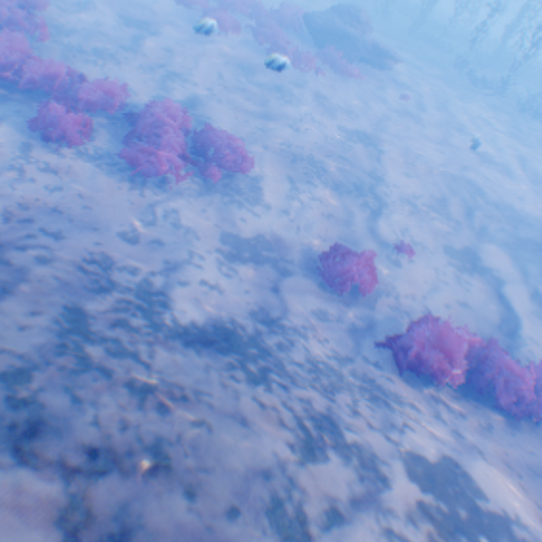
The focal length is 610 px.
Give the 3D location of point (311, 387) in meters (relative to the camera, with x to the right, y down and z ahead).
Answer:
(0.48, 1.23, 7.26)

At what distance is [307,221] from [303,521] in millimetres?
7524

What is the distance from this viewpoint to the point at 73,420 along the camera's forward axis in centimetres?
497

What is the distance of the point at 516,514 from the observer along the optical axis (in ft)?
22.6

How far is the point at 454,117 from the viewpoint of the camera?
21.9m

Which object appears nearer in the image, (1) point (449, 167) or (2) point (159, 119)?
(2) point (159, 119)

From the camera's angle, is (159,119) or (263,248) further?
(159,119)

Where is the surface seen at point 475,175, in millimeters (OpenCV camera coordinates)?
(6161, -2920, 17737)

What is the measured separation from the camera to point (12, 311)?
615cm

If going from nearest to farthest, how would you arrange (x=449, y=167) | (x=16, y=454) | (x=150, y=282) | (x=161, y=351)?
(x=16, y=454) → (x=161, y=351) → (x=150, y=282) → (x=449, y=167)

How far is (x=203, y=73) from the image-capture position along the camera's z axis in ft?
54.2

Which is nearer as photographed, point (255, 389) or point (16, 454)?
point (16, 454)

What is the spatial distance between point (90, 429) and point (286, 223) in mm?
7411

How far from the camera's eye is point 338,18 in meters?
23.3

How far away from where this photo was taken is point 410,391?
891 cm

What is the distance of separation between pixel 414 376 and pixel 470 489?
9.08ft

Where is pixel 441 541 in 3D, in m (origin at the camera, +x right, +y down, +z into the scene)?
(1.52, 2.28, 5.85)

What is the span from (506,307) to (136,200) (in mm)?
7442

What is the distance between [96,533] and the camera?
4413 mm

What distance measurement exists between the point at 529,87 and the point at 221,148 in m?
26.4

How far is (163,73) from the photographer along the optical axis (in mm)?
15516

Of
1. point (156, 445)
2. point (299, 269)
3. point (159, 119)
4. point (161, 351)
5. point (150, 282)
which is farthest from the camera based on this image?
point (159, 119)

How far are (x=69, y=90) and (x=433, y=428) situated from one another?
31.9 feet
